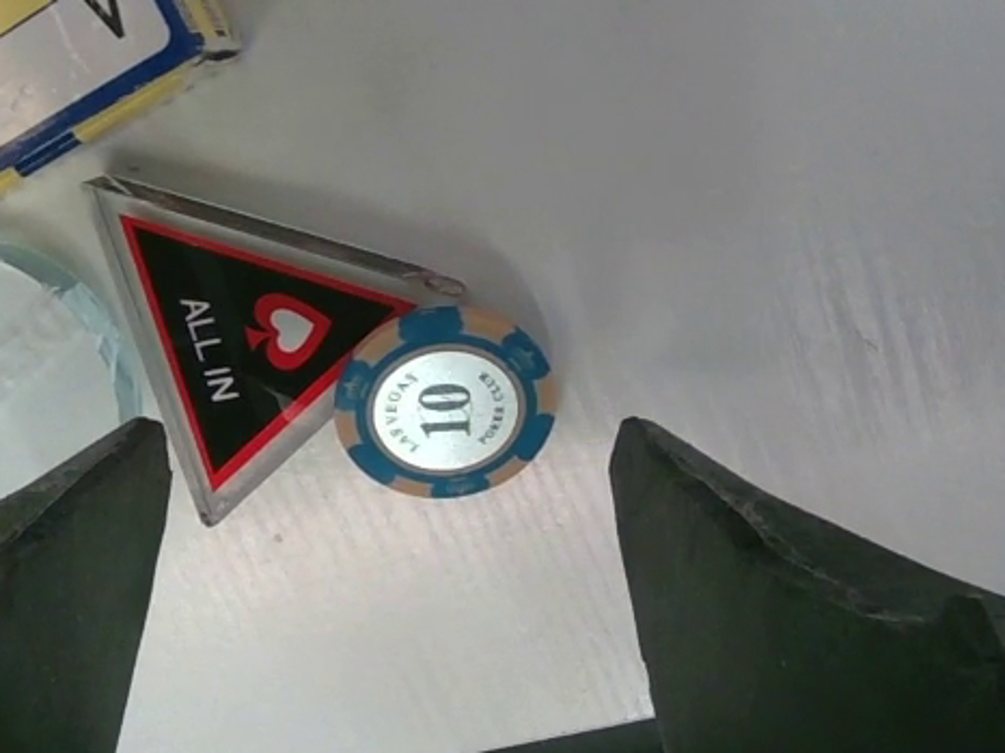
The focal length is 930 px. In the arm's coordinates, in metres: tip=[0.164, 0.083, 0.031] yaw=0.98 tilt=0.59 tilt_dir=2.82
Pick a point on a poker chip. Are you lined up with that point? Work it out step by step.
Poker chip: pixel (447, 391)
Spot straight below the gripper: (407, 395)
Gap right in the image ≈ 0.007 m
Gap up in the image ≈ 0.001 m
Image right, in the arm's axes = (cos(yaw), sin(yaw)) = (cos(0.98), sin(0.98)) = (0.557, 0.830)
Image up, in the arm's axes = (-sin(yaw), cos(yaw)) = (-0.830, 0.557)
Move = gap right × image right + gap up × image up = 0.007 × (0.557, 0.830) + 0.001 × (-0.830, 0.557) = (0.003, 0.006) m
Target = tip + move = (0.164, 0.083) + (0.003, 0.006) = (0.167, 0.089) m
Length of the move = √(0.003² + 0.006²) = 0.007 m
Lined up (within 0.02 m)? 0.007 < 0.02, so yes
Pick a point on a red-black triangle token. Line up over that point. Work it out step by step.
Red-black triangle token: pixel (262, 322)
Spot straight below the gripper: (407, 395)
Gap right in the image ≈ -0.027 m
Gap up in the image ≈ 0.010 m
Image right, in the arm's axes = (cos(yaw), sin(yaw)) = (cos(0.98), sin(0.98)) = (0.557, 0.830)
Image up, in the arm's axes = (-sin(yaw), cos(yaw)) = (-0.830, 0.557)
Move = gap right × image right + gap up × image up = -0.027 × (0.557, 0.830) + 0.010 × (-0.830, 0.557) = (-0.023, -0.017) m
Target = tip + move = (0.164, 0.083) + (-0.023, -0.017) = (0.141, 0.066) m
Length of the move = √((-0.023)² + (-0.017)²) = 0.029 m
Lined up to begin with (within 0.02 m)? 0.029 ≥ 0.02, so no
